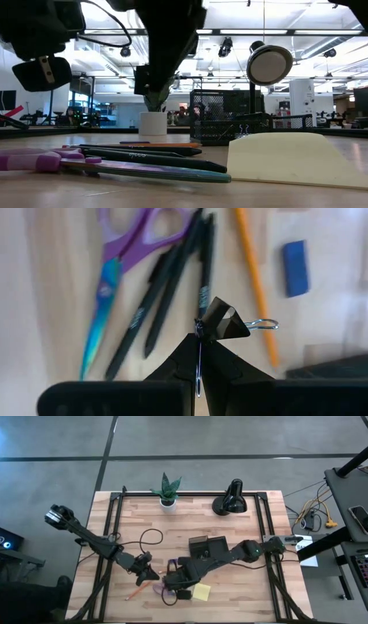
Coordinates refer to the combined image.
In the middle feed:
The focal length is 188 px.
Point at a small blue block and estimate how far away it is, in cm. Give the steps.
Position in the image: (296, 268)
Opposite edges: (292, 241), (298, 295)
Size in the image = √((298 − 292)² + (295 − 241)²) = 54 px
True size ≈ 5.0 cm
Distance from the camera = focal length × true size / size in the image = 188 × 5.0 / 54 = 17.4 cm
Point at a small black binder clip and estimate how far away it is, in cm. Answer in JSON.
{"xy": [223, 321], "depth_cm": 9.6}
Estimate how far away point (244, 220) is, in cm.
16.7
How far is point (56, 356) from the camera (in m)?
0.17
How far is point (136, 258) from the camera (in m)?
0.16
